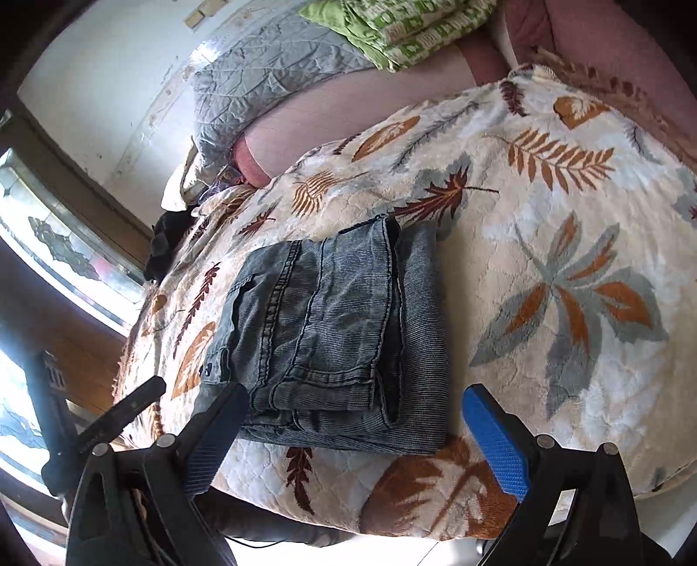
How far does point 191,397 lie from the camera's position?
0.32m

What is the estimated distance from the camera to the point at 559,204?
0.18 metres

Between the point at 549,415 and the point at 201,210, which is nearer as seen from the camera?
the point at 549,415

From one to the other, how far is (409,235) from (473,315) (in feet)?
0.30

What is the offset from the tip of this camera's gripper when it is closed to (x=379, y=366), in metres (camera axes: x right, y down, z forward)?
(0.016, 0.002, 0.041)

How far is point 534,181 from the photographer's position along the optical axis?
0.21 meters

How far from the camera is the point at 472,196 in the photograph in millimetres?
242

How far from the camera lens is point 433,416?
5.75 inches

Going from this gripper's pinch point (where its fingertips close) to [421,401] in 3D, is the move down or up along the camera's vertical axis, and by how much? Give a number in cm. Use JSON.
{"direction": "down", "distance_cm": 2.0}

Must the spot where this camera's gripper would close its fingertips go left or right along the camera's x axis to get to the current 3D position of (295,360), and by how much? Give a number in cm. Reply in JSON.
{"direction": "left", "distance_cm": 4.5}

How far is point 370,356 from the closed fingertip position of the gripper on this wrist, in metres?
0.04

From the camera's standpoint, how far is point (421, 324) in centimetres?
17.8

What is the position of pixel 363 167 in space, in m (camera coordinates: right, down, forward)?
(0.017, -0.230, 0.397)

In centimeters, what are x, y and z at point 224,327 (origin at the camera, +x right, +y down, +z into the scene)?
(-13.3, 2.1, 25.4)

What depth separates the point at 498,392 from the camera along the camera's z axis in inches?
5.62

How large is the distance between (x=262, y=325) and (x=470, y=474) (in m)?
0.19

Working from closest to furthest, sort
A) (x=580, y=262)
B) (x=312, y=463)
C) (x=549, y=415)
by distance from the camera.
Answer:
(x=549, y=415) → (x=580, y=262) → (x=312, y=463)

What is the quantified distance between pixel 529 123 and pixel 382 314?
35.6 centimetres

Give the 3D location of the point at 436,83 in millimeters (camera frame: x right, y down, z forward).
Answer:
(192, -516, 434)

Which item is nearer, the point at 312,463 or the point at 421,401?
the point at 421,401

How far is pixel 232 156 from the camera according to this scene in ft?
2.24

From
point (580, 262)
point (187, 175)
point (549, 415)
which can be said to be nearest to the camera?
point (549, 415)

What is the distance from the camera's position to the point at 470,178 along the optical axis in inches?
10.00

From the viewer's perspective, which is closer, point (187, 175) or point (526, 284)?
point (526, 284)

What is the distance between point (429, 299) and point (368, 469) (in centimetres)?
13.0

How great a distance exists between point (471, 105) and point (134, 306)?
1537 mm

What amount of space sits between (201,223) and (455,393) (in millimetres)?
846
